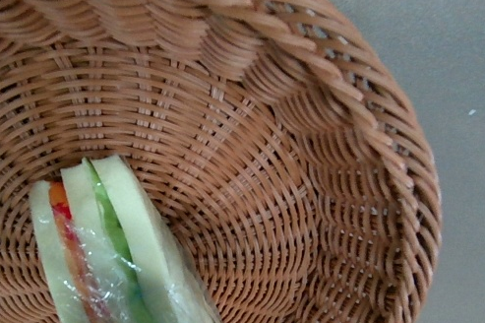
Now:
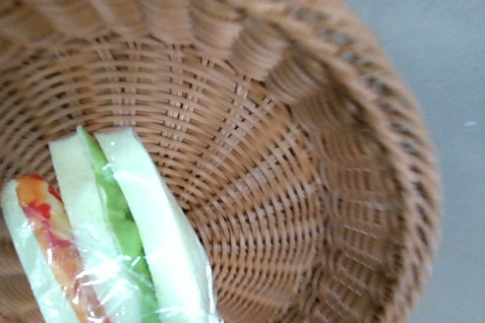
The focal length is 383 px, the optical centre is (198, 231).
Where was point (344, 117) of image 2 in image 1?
[331, 118]
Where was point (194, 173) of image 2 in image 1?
[171, 185]
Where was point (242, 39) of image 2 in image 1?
[210, 38]
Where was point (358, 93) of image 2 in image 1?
[344, 93]
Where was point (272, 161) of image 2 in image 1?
[255, 167]
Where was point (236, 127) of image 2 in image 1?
[214, 133]
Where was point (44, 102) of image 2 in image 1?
[2, 118]
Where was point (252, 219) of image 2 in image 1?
[238, 229]
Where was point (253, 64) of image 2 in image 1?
[226, 64]
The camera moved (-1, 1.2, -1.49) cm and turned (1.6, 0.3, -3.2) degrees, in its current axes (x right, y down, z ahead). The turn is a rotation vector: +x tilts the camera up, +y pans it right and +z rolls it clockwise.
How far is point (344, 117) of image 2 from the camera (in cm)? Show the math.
Same point in image 1: (331, 118)
Lens distortion: small
Corrected for the turn = (331, 118) rotated by (-1.6, -0.3, 3.2) degrees = (334, 137)
Parallax in y = 137 - 117 = 20 px
Pixels from centre = 137 - 231 = -94 px
Depth = (focal length · move down - pixels from centre · move ahead) / parallax = (383 · 1.2 - (-94) · (-1.49)) / 20 = (459.6 - 140.06) / 20 = 319.54 / 20 = 16.0 cm
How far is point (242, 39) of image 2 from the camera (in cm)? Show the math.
Same point in image 1: (210, 38)
Lens distortion: small
Corrected for the turn = (210, 38) rotated by (-1.6, -0.3, 3.2) degrees = (218, 52)
Parallax in x = 218 - 242 = -24 px
Pixels from centre = 218 - 198 = 20 px
Depth = (focal length · move right - pixels from centre · move ahead) / parallax = (383 · (-1) - 20 · (-1.49)) / (-24) = (-383 - (-29.8)) / (-24) = -353.2 / (-24) = 14.7 cm
